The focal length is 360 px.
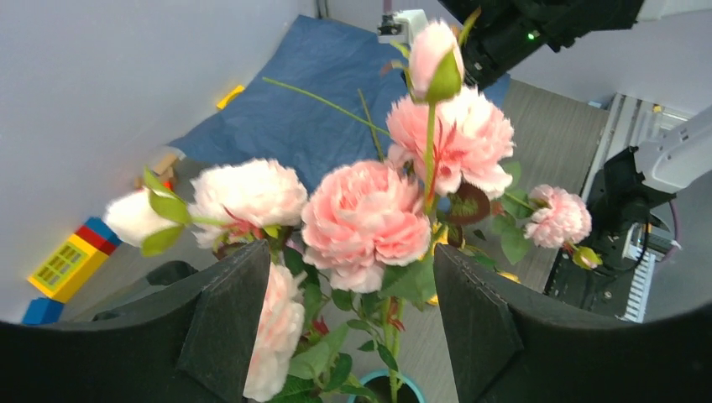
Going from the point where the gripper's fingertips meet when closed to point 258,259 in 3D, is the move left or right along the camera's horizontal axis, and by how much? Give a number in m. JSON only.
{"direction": "left", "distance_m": 0.033}

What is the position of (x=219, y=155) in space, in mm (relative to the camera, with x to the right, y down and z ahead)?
(-242, -83, 642)

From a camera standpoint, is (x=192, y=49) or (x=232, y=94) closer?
(x=192, y=49)

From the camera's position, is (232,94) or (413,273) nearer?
(413,273)

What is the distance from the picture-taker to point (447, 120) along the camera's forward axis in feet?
0.561

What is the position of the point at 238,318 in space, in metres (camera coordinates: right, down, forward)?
(-0.036, 0.036, 0.111)

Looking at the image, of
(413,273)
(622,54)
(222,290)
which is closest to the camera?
(222,290)

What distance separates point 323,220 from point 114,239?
0.620 m

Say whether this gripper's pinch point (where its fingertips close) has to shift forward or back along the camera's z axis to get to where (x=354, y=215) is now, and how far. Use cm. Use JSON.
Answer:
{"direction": "forward", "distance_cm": 2.2}

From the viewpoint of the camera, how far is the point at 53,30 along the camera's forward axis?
1.618 ft

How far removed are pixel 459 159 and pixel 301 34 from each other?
833mm

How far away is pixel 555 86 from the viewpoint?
811 mm

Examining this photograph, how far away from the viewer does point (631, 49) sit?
2.213ft

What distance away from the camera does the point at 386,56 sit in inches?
33.11

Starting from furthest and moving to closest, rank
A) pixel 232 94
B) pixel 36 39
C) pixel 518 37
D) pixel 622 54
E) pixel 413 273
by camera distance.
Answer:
pixel 232 94, pixel 622 54, pixel 36 39, pixel 518 37, pixel 413 273

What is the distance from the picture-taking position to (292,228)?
230mm

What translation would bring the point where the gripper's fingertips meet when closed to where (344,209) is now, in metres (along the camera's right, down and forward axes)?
(-0.003, -0.015, 0.031)

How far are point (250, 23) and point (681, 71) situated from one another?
0.855 metres

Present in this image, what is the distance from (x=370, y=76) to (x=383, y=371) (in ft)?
2.151

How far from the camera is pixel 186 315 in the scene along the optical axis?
0.078m

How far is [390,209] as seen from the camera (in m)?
0.175

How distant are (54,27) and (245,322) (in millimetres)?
602

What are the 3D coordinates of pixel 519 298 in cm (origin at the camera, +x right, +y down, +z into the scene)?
(3.8, 2.2, 8.4)

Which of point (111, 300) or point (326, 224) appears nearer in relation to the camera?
point (326, 224)

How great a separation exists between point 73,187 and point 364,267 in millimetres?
643

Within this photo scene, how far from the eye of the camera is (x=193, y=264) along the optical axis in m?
0.624

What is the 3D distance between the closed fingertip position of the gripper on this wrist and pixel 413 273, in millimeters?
46
